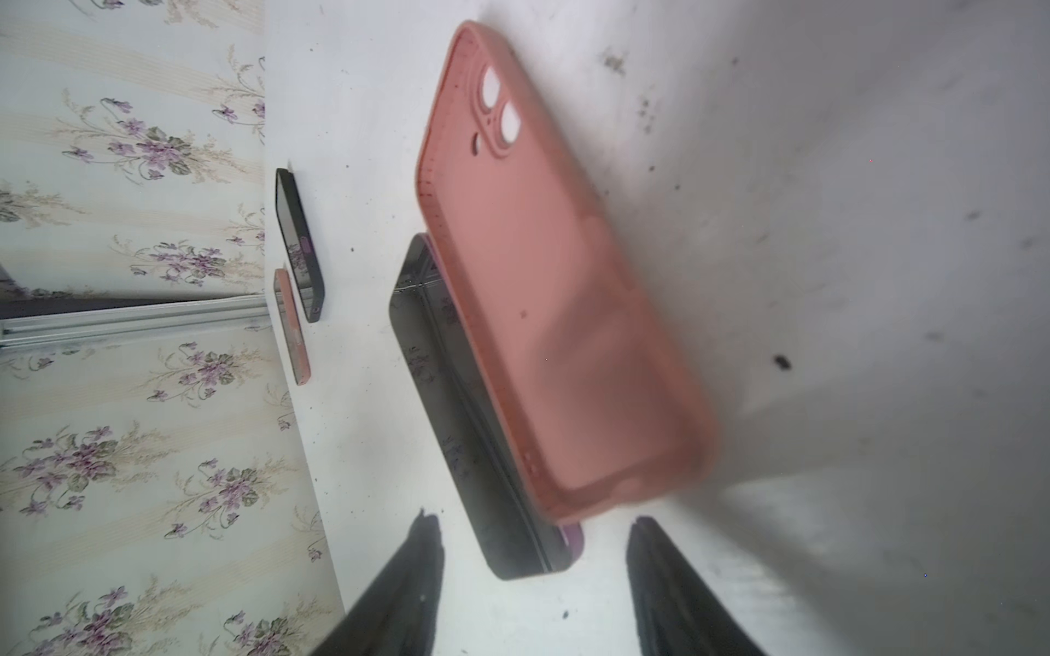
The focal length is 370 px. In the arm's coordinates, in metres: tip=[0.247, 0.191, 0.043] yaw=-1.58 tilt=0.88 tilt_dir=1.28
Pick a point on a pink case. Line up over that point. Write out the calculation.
Pink case: at (599, 404)
Spot straight below the gripper: (609, 477)
Gap right in the image ≈ -0.005 m
Gap up in the image ≈ 0.021 m
Image right, in the arm's axes = (cos(yaw), sin(yaw)) = (cos(-1.58), sin(-1.58)) = (-0.009, -1.000)
Image up, in the arm's axes = (-sin(yaw), cos(yaw)) = (1.000, -0.009)
Move = gap right × image right + gap up × image up = -0.005 × (-0.009, -1.000) + 0.021 × (1.000, -0.009) = (0.021, 0.005) m
Goal = tip + move = (0.247, 0.191) + (0.021, 0.005) = (0.268, 0.196) m
Length of the move = √(0.021² + 0.005²) = 0.022 m
Lined up before moving (within 0.02 m)? 0.022 ≥ 0.02, so no
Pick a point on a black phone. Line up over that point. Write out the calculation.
Black phone: at (290, 208)
Spot straight below the gripper: (609, 477)
Gap right in the image ≈ -0.406 m
Gap up in the image ≈ 0.088 m
Image right, in the arm's axes = (cos(yaw), sin(yaw)) = (cos(-1.58), sin(-1.58)) = (-0.009, -1.000)
Image up, in the arm's axes = (-sin(yaw), cos(yaw)) = (1.000, -0.009)
Move = gap right × image right + gap up × image up = -0.406 × (-0.009, -1.000) + 0.088 × (1.000, -0.009) = (0.092, 0.405) m
Goal = tip + move = (0.247, 0.191) + (0.092, 0.405) = (0.339, 0.596) m
Length of the move = √(0.092² + 0.405²) = 0.415 m
Lined up before moving (within 0.02 m)? 0.415 ≥ 0.02, so no
